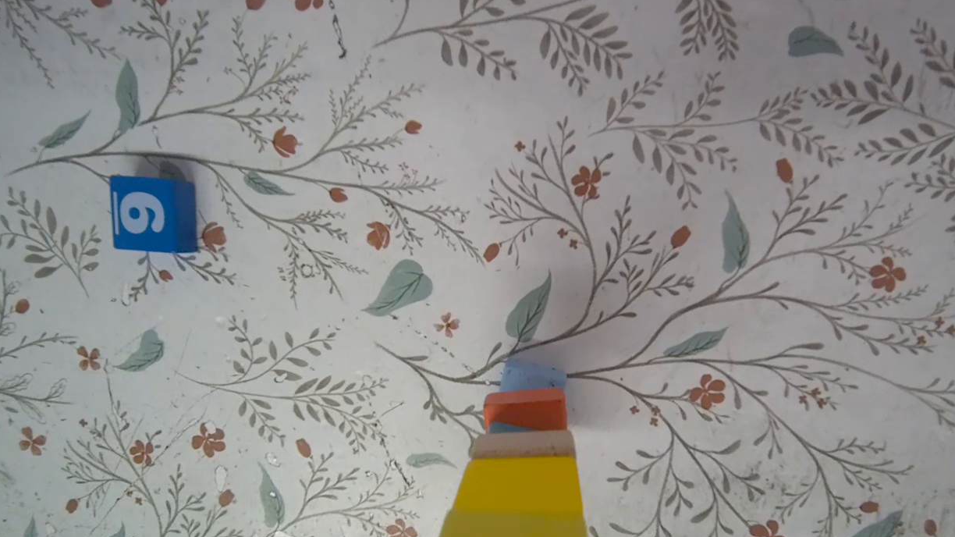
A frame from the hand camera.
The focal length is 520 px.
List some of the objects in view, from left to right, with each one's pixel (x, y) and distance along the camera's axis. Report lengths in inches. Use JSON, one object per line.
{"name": "blue block", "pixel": [148, 214], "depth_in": 9.0}
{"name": "blue block", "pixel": [516, 375], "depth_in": 9.1}

